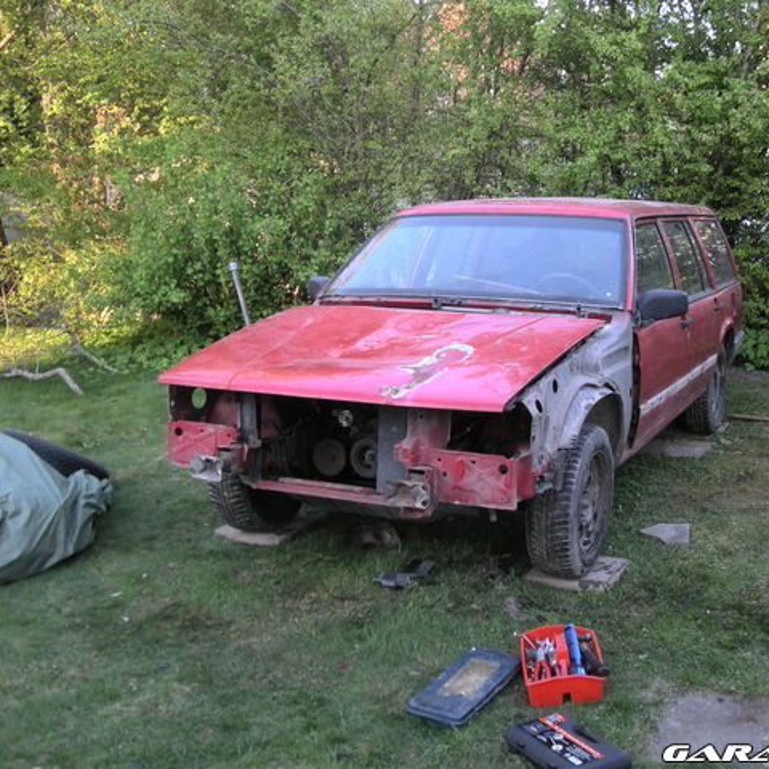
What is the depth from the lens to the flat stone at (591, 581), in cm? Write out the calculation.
Edge pixels: (525, 580), (629, 561)
True span parallel to the image plane ≈ 43.0 cm
Span in pixels = √((629 − 525)² + (580 − 561)²) = 106 px
Focal length ≈ 1040 px
Depth = focal length × true span ÷ span in pixels = 1040 × 43.0 ÷ 106 = 421.9 cm
